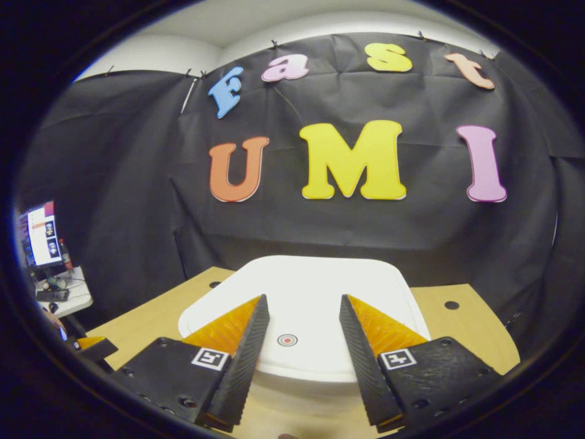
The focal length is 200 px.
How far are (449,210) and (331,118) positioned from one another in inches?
21.70

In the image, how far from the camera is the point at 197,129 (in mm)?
887

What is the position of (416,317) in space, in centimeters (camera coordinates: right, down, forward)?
(9.8, 8.9, 11.3)

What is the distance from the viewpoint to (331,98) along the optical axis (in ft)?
1.965

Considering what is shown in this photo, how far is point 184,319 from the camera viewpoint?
0.128m

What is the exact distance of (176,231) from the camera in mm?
1003

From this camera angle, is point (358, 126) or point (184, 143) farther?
point (184, 143)

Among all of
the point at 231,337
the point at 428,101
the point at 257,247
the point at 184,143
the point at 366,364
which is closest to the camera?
the point at 366,364

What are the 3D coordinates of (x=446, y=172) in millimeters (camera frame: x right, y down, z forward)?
(495, -180, 468)

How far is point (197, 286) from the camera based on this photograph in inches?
26.78

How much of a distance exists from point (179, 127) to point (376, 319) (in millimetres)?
1348

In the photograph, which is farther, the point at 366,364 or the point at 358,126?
the point at 358,126

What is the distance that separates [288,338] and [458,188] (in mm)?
676

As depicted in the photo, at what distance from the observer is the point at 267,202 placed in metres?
0.766

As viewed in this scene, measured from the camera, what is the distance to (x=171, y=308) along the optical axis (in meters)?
0.509

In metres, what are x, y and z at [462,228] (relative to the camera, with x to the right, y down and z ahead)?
(0.568, 0.027, 0.464)

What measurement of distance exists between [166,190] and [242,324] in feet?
3.717

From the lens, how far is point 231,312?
11.0 centimetres

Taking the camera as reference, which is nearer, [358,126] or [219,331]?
[219,331]

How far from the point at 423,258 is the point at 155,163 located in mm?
1381

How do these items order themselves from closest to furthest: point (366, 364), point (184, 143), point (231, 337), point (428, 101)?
point (366, 364), point (231, 337), point (428, 101), point (184, 143)

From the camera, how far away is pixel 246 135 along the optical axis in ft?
2.514

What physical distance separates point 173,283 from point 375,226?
1169mm
